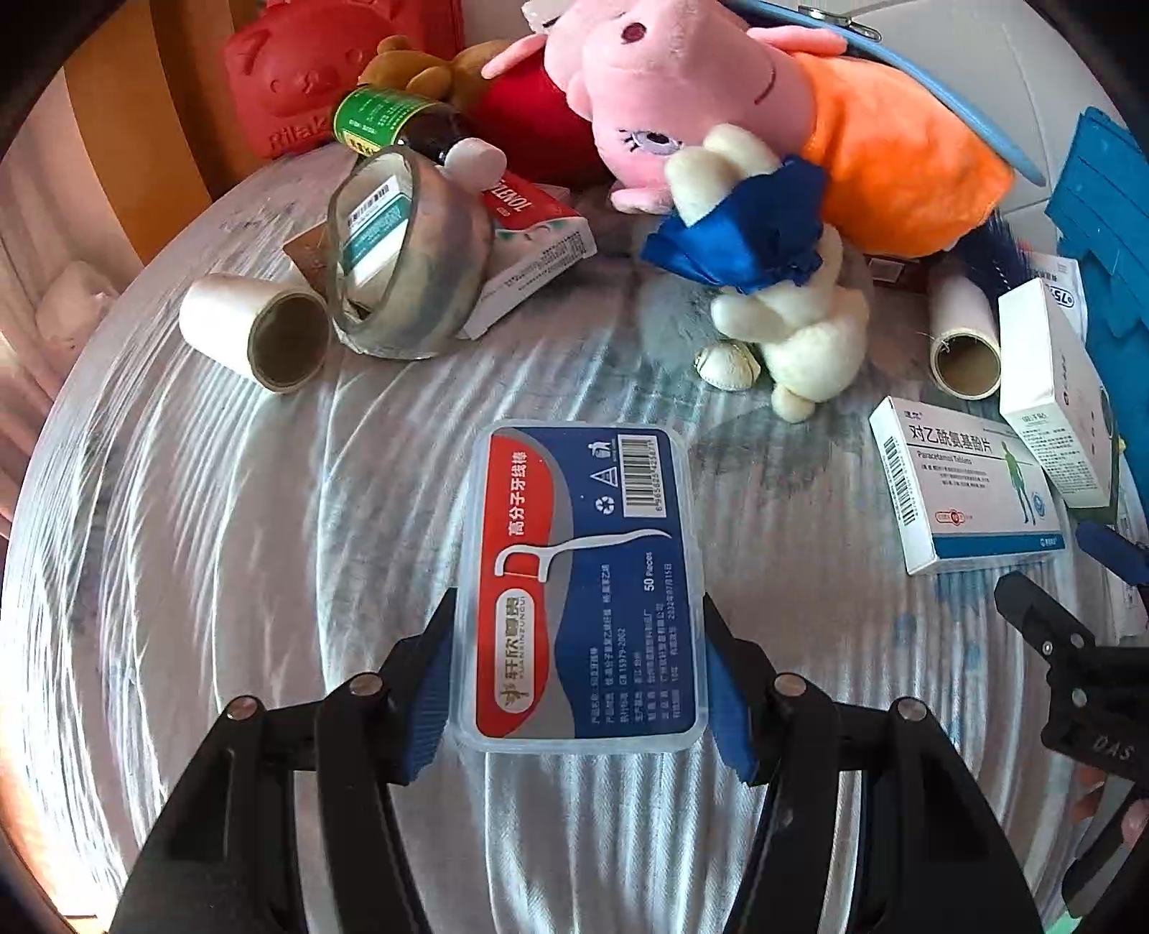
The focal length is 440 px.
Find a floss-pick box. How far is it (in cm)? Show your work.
Position in the image: (580, 586)
Opposite edges: (458, 586), (704, 589)
Apparent size = √((704 - 458)² + (589 - 586)²) = 246 px
Actual size ≈ 5.3 cm
Depth = focal length · actual size / apparent size = 440 · 5.3 / 246 = 9.5 cm
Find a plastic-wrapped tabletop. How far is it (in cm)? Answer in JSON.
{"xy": [286, 575], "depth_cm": 12.4}
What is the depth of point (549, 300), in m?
0.18
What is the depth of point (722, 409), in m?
0.16
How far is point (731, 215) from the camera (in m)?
0.10
